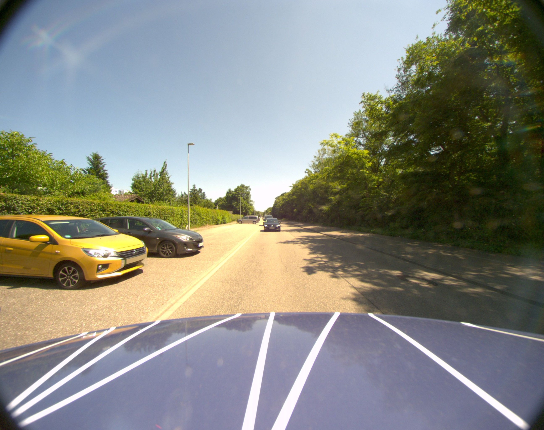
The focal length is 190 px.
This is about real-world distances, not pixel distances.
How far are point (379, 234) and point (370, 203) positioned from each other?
17.1 ft

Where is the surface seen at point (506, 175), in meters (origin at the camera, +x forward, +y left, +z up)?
(11.48, -14.01, 2.48)

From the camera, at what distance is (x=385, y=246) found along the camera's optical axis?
11.4 meters

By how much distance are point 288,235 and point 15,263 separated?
16070 millimetres

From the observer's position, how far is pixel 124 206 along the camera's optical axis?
11.5m

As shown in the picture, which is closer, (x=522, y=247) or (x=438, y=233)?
(x=522, y=247)

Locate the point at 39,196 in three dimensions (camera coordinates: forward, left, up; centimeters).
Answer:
(865, 1056, 92)

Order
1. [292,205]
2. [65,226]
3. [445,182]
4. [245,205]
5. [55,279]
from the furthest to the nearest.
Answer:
1. [245,205]
2. [292,205]
3. [445,182]
4. [65,226]
5. [55,279]

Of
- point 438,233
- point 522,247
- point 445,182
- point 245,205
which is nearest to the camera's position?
point 522,247

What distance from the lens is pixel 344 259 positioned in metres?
8.19

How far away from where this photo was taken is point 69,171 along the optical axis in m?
9.51

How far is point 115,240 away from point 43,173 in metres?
5.77

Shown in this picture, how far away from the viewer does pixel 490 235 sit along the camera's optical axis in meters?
8.10

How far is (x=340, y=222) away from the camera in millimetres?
28348

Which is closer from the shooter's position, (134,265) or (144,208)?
(134,265)

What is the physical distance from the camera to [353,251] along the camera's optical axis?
10167mm

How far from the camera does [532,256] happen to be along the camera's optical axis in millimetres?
7226

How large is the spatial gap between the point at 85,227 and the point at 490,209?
52.6 feet

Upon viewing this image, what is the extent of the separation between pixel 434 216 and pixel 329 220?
2042cm

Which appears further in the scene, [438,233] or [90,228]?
[438,233]

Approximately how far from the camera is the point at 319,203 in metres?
36.1

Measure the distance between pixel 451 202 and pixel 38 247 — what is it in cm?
1559

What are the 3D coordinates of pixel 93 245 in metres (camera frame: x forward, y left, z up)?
(4.51, 4.25, -0.66)
